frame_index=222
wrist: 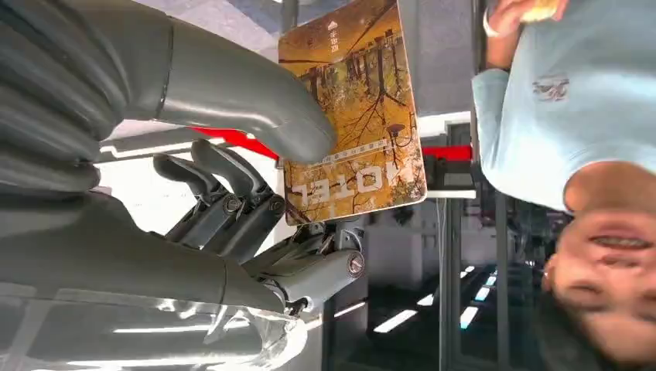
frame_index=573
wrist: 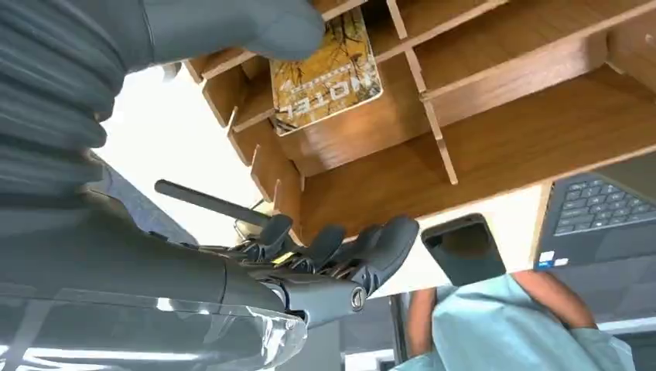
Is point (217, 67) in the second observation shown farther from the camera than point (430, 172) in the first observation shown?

Nope.

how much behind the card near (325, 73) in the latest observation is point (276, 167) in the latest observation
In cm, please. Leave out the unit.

5.9

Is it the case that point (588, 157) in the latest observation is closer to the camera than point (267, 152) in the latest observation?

Yep.

